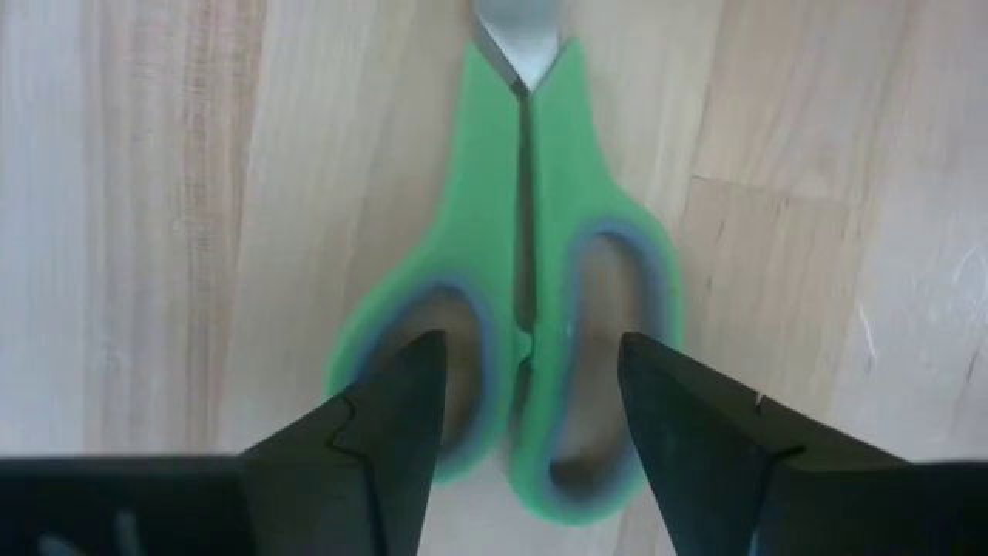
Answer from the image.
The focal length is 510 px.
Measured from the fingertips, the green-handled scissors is 0.03 metres away.
